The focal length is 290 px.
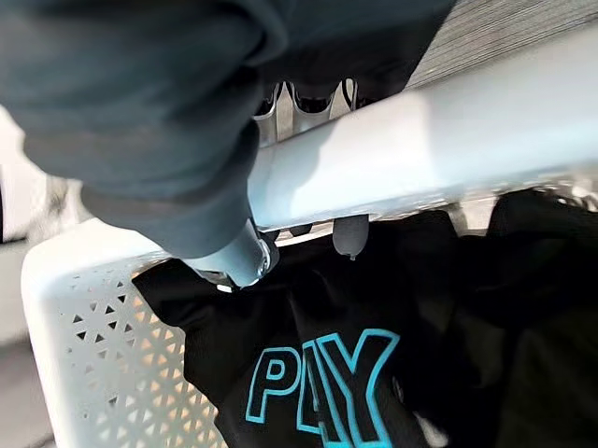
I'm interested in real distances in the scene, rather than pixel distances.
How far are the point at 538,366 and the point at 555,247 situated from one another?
5.3 centimetres

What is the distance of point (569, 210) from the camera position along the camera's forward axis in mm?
135

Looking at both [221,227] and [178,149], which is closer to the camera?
[178,149]

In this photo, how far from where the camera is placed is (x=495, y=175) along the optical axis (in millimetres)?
69

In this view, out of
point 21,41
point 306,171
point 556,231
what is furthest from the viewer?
point 556,231

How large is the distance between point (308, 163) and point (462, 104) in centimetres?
3.8

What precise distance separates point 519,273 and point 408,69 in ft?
0.38

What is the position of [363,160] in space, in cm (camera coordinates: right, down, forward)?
(2.0, -2.0, 7.6)

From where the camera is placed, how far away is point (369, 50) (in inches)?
2.45

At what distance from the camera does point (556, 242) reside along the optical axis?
0.13 m

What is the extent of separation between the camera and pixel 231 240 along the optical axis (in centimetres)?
7.7

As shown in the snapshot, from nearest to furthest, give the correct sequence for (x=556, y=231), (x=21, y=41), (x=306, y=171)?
(x=21, y=41), (x=306, y=171), (x=556, y=231)

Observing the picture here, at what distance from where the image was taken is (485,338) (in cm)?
14.3

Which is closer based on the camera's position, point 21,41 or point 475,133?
point 21,41

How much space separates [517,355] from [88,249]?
0.20 meters

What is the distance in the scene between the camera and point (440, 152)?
68 mm

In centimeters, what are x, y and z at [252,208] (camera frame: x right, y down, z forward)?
(-1.0, -1.0, 9.4)

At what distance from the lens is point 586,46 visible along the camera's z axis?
0.06 metres

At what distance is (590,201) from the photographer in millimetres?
127

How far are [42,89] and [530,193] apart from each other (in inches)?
7.60

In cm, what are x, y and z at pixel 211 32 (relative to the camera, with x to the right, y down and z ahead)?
(-0.9, -2.7, 3.8)

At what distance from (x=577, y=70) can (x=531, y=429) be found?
0.447ft

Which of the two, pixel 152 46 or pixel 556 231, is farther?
pixel 556 231
